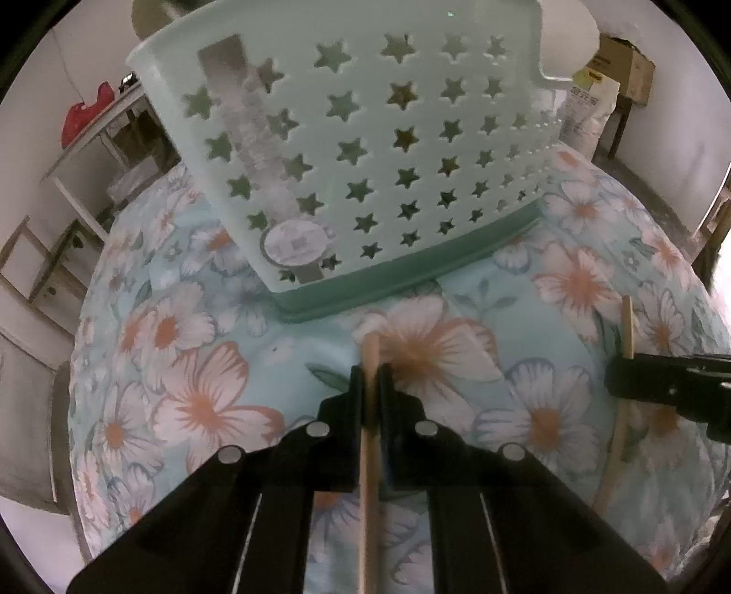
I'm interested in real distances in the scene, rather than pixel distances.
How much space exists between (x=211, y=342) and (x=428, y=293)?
11.8 centimetres

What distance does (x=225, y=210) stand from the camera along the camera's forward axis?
0.286 ft

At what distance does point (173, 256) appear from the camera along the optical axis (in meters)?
0.179

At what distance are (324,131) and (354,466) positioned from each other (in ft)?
0.316

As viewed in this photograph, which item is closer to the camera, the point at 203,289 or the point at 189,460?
the point at 189,460

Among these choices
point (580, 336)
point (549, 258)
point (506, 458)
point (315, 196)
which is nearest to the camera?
point (506, 458)

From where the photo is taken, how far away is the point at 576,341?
0.370 ft

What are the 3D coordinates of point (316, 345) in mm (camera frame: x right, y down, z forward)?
(-23, 18, 130)

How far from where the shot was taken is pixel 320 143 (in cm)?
7.6

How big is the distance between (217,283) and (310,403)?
0.325ft

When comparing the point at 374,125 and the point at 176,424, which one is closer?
the point at 374,125

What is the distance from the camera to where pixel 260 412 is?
114 millimetres

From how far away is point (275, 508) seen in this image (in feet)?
0.164

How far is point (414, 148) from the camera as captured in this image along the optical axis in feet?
0.283

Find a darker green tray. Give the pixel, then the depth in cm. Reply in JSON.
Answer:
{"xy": [412, 278], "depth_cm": 14.2}

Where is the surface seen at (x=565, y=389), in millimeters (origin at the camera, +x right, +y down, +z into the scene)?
(94, 38, 103)

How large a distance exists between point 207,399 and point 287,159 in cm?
11.4

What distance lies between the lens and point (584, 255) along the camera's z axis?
0.446 ft
